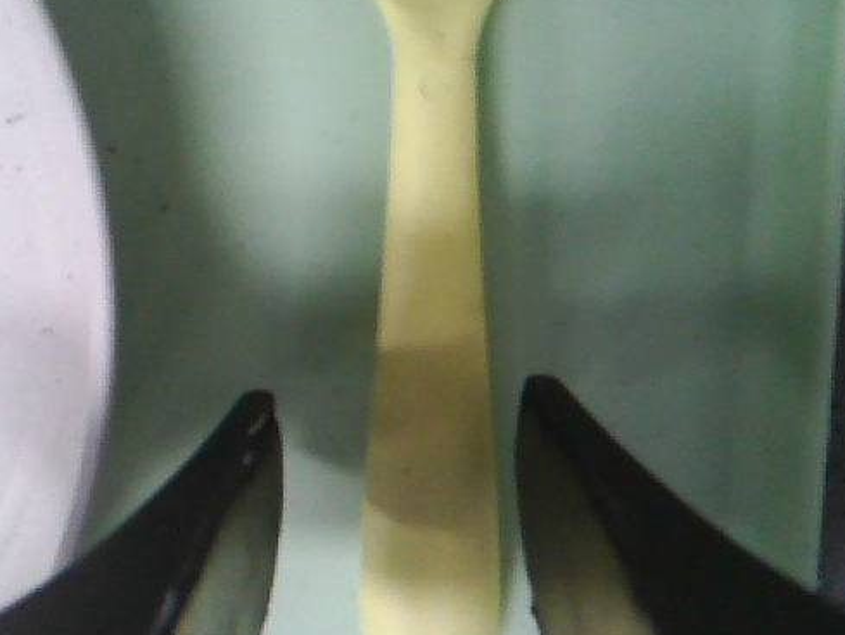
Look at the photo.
Please estimate the fingertips' distance from the fork located at <432, 255>.
Answer: 2.8 cm
